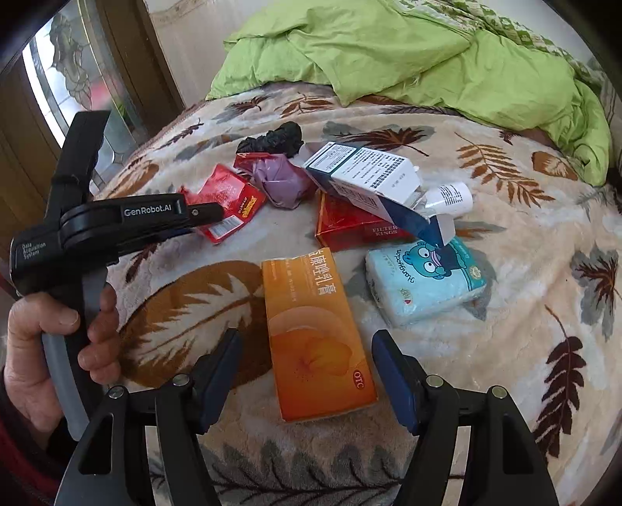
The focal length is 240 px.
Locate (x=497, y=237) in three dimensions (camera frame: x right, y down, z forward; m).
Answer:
(0.172, -0.028, 0.163)

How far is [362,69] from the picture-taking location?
31.9 centimetres

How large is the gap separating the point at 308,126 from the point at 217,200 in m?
0.19

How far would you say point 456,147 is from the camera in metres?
0.25

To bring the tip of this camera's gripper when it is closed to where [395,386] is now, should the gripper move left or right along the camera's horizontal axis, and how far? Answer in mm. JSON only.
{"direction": "right", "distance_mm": 34}

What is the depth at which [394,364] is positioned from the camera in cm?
8.7

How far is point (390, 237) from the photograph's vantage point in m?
0.16

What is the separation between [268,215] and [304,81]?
1.304ft

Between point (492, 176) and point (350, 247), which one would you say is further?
point (492, 176)

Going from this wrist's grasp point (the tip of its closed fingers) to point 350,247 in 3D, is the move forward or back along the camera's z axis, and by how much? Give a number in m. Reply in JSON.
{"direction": "forward", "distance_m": 0.047}

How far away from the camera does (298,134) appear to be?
25.1cm

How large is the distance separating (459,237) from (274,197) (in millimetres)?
164

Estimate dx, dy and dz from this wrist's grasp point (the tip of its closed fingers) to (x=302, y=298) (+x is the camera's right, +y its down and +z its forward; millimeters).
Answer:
(-4, -20, 1)

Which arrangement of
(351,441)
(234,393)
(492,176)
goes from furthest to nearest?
(492,176) > (234,393) > (351,441)

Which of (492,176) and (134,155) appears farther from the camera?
(134,155)

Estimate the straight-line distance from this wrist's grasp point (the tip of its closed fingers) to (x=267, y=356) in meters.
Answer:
0.03

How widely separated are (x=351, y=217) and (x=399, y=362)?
0.353ft

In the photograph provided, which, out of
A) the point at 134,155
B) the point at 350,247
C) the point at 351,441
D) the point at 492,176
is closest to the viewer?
the point at 351,441

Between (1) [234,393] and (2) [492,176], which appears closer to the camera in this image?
(1) [234,393]

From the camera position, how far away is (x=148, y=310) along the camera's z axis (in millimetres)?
171

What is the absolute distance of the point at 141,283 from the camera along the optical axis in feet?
0.62

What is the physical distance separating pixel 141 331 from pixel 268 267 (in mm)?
126

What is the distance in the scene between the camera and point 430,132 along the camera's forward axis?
274mm

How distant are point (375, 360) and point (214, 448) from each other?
0.11 metres

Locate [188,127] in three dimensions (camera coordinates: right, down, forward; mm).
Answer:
(-290, -346, 459)

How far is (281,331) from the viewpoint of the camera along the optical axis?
0.12 meters

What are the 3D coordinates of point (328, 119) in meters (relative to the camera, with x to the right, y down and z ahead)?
(0.034, -0.232, 0.321)
